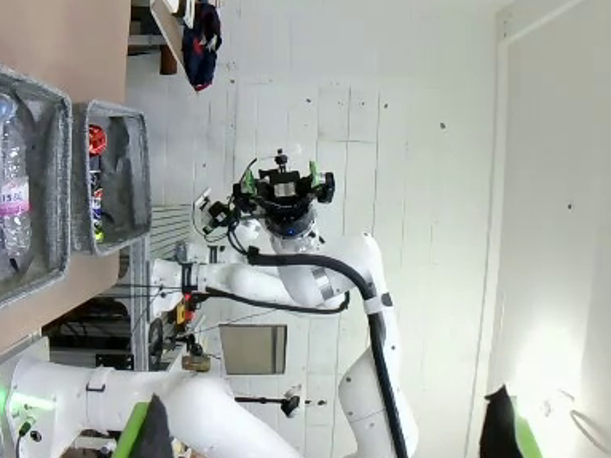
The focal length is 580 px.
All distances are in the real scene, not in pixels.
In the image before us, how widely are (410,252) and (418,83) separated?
1.099 m

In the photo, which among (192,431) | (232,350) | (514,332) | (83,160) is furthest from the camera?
(514,332)

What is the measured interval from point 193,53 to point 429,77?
1663mm

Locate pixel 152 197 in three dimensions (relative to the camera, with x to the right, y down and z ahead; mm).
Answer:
(-1005, -215, 3714)

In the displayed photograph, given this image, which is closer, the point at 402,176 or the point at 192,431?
the point at 192,431

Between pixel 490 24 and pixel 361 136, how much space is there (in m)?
1.188

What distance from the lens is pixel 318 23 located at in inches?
141.82

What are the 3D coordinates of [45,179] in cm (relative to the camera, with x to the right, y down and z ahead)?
(-31.5, -6.3, 65.3)

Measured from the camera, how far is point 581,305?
8.391ft

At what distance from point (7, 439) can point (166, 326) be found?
1489 mm

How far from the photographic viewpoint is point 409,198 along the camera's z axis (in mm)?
3682

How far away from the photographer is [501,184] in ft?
11.886

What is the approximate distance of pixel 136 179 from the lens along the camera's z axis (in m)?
1.006

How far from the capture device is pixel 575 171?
8.780 ft

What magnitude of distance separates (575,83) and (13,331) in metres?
2.804

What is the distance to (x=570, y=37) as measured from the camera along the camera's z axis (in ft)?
8.885

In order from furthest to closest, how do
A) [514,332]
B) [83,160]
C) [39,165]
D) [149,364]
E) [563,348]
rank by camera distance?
[514,332] → [563,348] → [149,364] → [83,160] → [39,165]

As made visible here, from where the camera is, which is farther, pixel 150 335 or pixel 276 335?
pixel 276 335

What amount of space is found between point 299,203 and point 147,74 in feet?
10.249

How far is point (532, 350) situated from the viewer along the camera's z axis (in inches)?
119.33

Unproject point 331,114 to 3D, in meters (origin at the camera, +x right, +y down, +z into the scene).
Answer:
(0.165, -0.737, 3.661)

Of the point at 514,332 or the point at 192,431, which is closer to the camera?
the point at 192,431

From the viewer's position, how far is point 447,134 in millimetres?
3657
